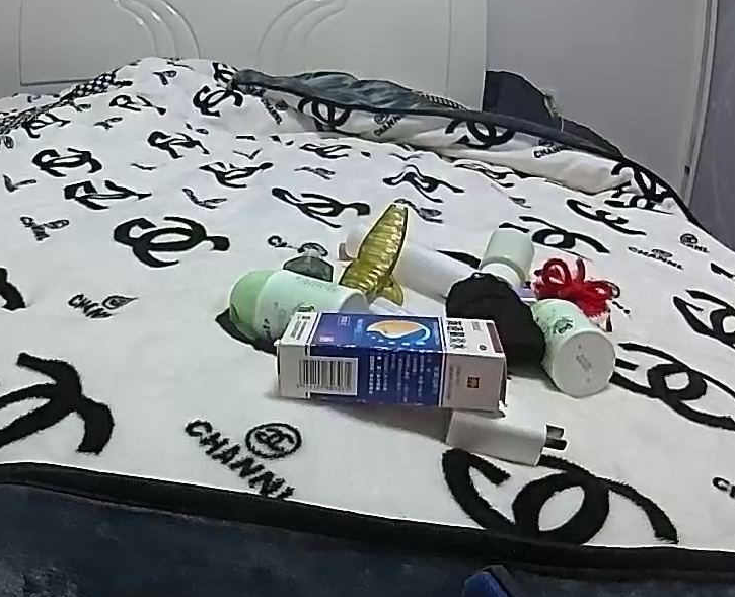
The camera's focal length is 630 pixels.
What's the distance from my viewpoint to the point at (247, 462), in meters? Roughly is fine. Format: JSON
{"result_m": 0.27}

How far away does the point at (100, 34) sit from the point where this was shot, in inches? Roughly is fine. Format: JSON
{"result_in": 76}

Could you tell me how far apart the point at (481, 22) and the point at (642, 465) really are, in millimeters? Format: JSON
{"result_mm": 2110}

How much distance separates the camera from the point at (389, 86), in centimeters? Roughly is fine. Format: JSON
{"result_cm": 128}

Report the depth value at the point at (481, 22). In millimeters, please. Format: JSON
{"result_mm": 2100}

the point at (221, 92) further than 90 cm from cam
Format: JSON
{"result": true}

